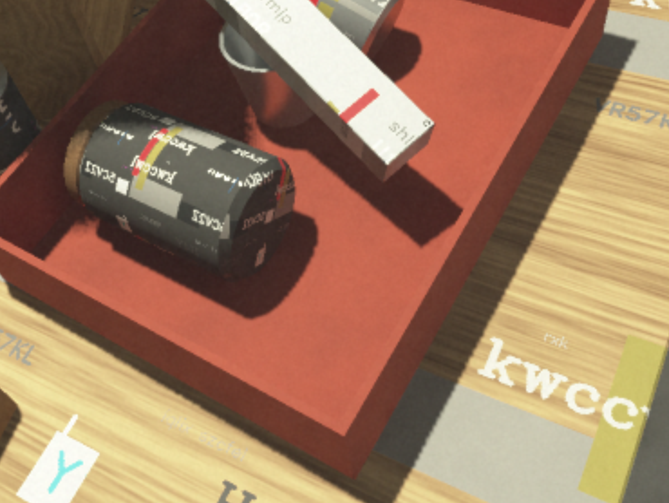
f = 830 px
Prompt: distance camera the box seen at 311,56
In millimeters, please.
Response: 544 mm

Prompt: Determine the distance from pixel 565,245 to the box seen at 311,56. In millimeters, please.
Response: 210 mm

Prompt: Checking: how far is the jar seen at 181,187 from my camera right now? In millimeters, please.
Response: 524 mm

